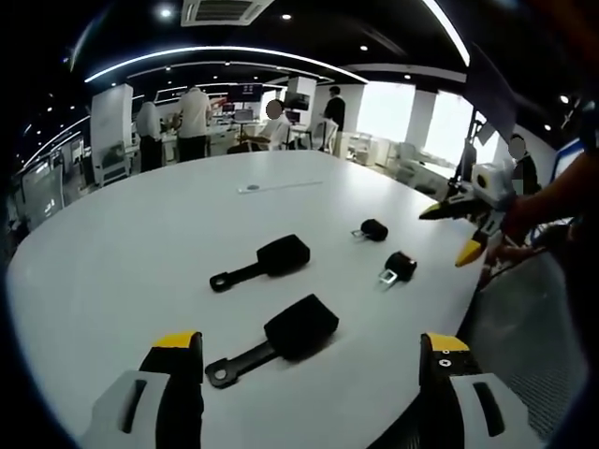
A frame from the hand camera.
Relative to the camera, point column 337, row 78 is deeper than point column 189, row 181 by 12.7 feet.
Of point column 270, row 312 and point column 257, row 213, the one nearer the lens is point column 270, row 312.
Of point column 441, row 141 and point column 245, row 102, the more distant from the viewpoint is point column 441, row 141.
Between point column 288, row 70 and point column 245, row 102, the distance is 10.5 feet.
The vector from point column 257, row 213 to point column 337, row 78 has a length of 20.8 feet.
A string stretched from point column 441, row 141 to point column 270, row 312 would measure 16.3 feet.
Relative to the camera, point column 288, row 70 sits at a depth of 14.0 feet.
